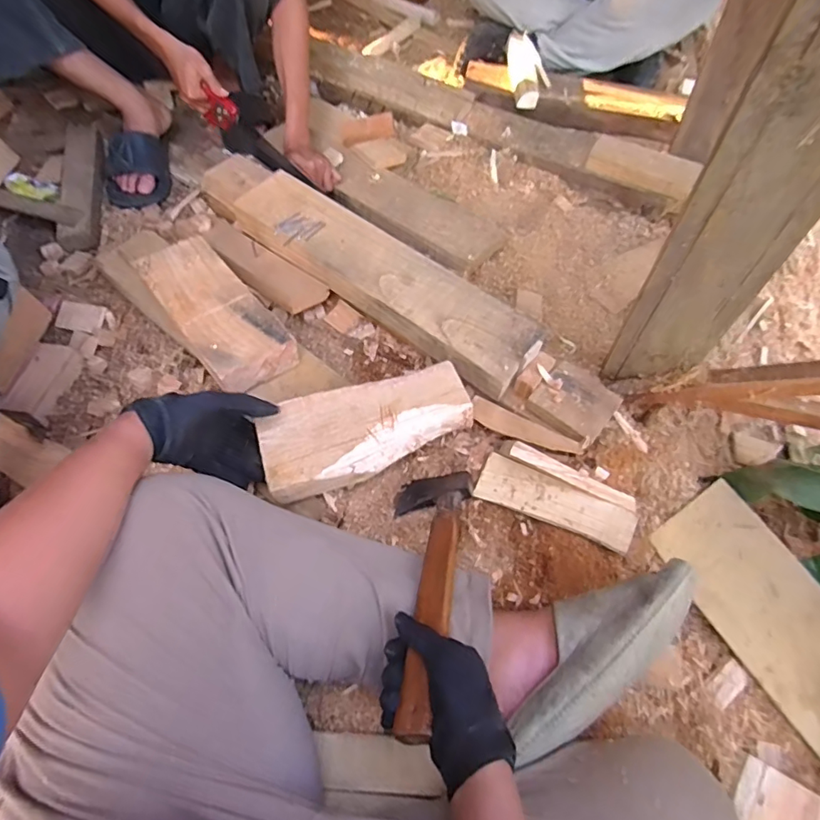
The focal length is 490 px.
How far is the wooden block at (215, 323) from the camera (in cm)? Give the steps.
Edges: (165, 246), (271, 379)
Physical span: about 26.1 cm
Apparent span = sqrt((271 - 165)^2 + (379 - 246)^2) = 170 px
Depth = focal length * physical span / apparent span = 490 * 26.1 / 170 = 75.2 cm
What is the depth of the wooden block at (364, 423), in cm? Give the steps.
Edges: (261, 460), (472, 402)
Physical span: about 29.7 cm
Apparent span = sqrt((472 - 261)^2 + (460 - 402)^2) = 219 px
Depth = focal length * physical span / apparent span = 490 * 29.7 / 219 = 66.5 cm
